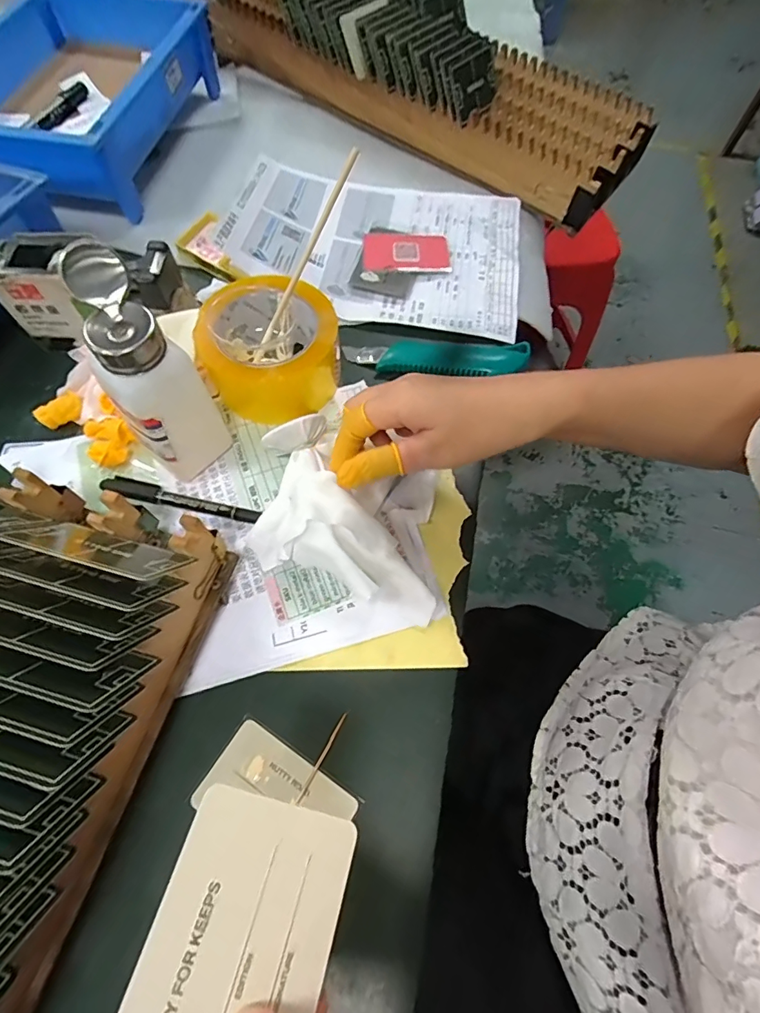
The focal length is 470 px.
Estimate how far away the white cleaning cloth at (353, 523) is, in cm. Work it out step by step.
Edges: (247, 535), (438, 601)
Physical size across the view ≈ 14.3 cm
Size in the image = √((438 − 247)² + (601 − 535)²) = 202 px
Distance from the camera = focal length × physical size / size in the image = 470 × 14.3 / 202 = 33.3 cm
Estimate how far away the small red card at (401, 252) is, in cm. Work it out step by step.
Edges: (362, 252), (450, 252)
Physical size across the view ≈ 9.0 cm
Size in the image = 450 − 362 = 88 px
Distance from the camera = focal length × physical size / size in the image = 470 × 9.0 / 88 = 48.1 cm
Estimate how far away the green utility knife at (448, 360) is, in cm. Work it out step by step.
Edges: (349, 361), (531, 355)
Physical size across the view ≈ 16.2 cm
Size in the image = √((531 − 349)² + (361 − 355)²) = 182 px
Distance from the camera = focal length × physical size / size in the image = 470 × 16.2 / 182 = 41.8 cm
